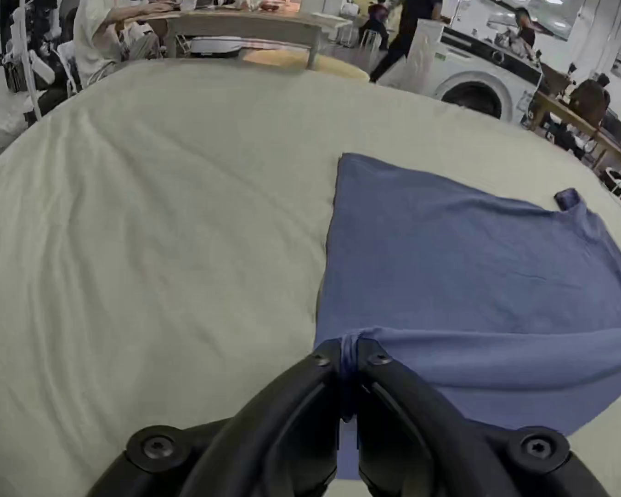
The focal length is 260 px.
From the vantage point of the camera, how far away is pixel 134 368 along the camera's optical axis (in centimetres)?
16.2

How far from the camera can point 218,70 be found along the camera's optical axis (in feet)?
2.03

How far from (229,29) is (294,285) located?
1.04 metres

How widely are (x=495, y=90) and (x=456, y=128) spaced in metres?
0.73

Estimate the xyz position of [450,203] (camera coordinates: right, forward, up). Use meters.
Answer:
(0.186, 0.311, 0.058)

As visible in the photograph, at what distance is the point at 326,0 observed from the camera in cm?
372.7

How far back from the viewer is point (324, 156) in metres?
0.36

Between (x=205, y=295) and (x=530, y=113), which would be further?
(x=530, y=113)

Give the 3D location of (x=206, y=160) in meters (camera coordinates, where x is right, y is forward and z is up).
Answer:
(-0.140, 0.319, 0.113)

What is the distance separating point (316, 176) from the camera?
325mm

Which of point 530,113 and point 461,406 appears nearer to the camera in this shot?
point 461,406

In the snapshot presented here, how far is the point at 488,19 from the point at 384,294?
8143 mm

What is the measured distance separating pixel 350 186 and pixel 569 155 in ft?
3.88

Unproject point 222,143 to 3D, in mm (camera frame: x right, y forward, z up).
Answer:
(-132, 351, 151)

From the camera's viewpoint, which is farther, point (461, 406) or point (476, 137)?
point (476, 137)

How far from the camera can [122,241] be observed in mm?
226

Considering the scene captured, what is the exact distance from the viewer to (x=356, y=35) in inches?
170.16

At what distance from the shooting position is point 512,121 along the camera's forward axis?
95.9cm

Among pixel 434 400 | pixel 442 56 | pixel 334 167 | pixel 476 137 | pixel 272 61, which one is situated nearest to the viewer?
pixel 434 400

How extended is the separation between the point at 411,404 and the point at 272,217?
229 millimetres

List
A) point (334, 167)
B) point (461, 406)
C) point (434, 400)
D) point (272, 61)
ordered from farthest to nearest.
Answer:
point (272, 61), point (334, 167), point (461, 406), point (434, 400)

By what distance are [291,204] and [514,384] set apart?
0.912 feet

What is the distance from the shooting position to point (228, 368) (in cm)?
17.5
